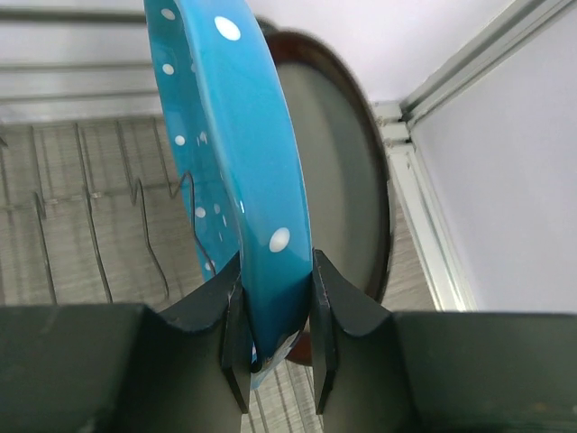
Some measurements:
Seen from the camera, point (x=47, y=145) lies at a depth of 11.2 in.
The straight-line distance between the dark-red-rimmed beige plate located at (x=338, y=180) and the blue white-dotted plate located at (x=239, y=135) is 4.0 in.
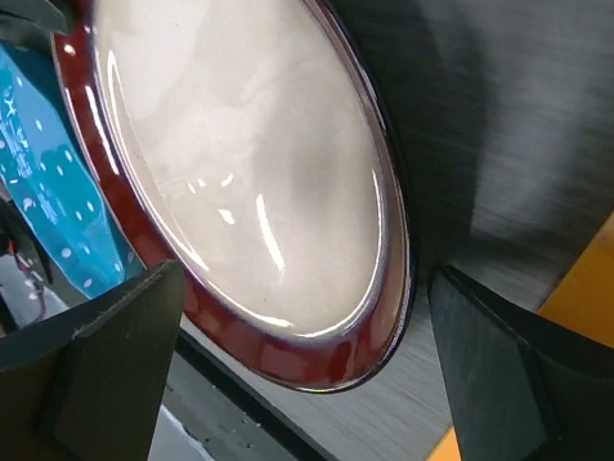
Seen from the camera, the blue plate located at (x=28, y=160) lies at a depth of 15.0 in.
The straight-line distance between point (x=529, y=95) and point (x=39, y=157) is 13.7 in.
